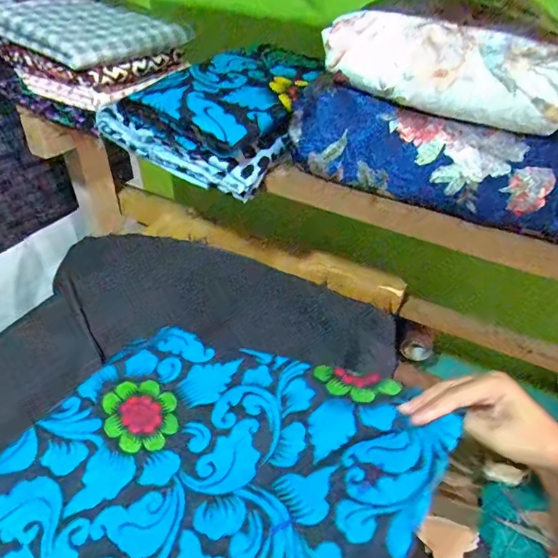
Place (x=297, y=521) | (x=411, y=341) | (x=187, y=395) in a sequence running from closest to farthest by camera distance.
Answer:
1. (x=297, y=521)
2. (x=187, y=395)
3. (x=411, y=341)

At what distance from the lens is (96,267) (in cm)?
68.3

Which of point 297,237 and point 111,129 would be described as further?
point 297,237

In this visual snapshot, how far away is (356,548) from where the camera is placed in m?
0.280

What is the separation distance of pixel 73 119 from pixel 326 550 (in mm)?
545

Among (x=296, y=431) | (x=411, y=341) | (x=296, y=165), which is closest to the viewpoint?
(x=296, y=431)

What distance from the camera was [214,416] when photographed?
434 millimetres

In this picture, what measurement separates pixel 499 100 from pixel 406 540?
36.7cm

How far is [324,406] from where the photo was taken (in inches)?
16.01

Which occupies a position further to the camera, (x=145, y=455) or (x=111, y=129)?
(x=111, y=129)

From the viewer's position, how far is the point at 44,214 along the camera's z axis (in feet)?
2.614

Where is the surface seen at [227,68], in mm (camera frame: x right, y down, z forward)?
(-63, -259, 552)

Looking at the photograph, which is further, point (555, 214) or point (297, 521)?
point (555, 214)

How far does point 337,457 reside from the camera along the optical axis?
359mm

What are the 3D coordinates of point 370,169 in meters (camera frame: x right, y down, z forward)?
(0.094, -0.112, 0.456)

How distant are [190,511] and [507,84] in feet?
1.466

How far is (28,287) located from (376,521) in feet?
2.484

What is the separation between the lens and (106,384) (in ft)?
1.545

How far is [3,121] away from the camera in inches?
26.22

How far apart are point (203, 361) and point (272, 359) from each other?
0.248 ft

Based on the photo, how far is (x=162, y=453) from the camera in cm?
41.4

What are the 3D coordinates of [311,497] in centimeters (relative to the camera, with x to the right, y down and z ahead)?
(2.5, 16.4, 33.0)

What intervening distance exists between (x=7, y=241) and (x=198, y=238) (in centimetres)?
32.1
